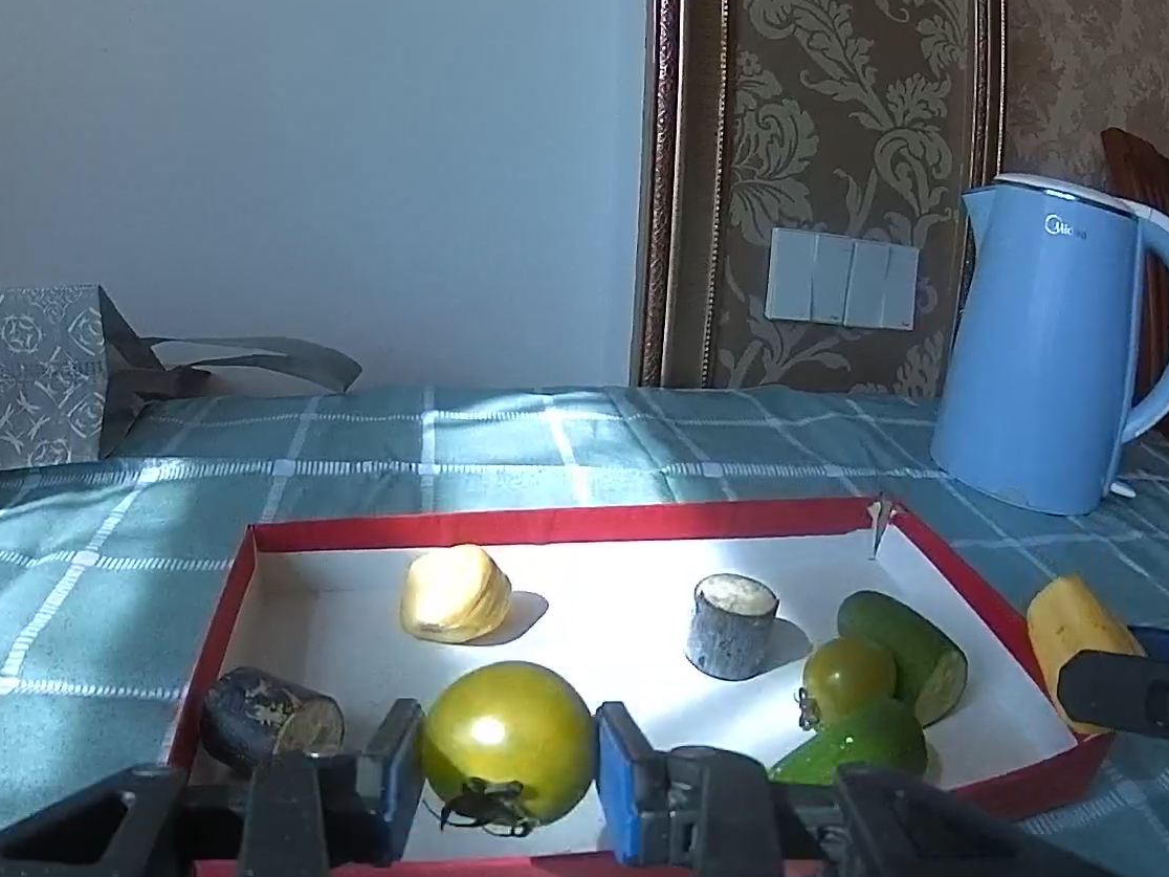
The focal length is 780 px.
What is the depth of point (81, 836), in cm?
8.0
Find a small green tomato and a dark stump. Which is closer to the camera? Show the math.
Small green tomato: at (847, 676), depth: about 25.4 cm
Dark stump: at (731, 623), depth: about 28.2 cm
Depths: 25.4 < 28.2
Closer to the camera: small green tomato
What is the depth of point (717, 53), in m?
0.59
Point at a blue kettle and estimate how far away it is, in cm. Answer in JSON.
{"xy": [1051, 353], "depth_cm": 43.4}
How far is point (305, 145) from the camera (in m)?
0.66
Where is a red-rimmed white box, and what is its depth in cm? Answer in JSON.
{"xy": [746, 519], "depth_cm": 36.8}
